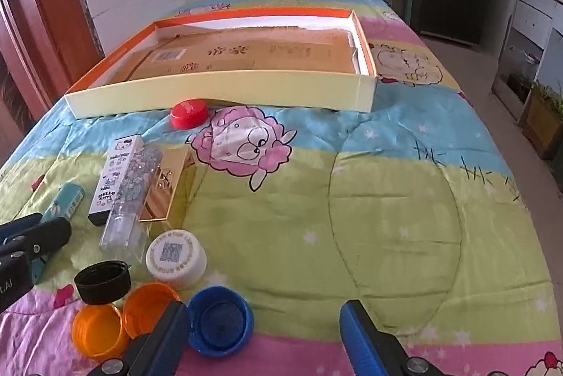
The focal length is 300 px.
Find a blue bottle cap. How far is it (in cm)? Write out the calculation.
Location: (221, 317)
Edge pixels: (220, 286), (221, 356)
Size in the image = sqrt((221 - 220)^2 + (356 - 286)^2) = 70 px
Real size ≈ 3.1 cm
Depth = focal length * real size / size in the image = 300 * 3.1 / 70 = 13.3 cm
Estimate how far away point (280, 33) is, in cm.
33.8
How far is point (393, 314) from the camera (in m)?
0.128
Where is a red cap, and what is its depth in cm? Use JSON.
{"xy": [189, 114], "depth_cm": 21.8}
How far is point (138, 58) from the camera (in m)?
0.324
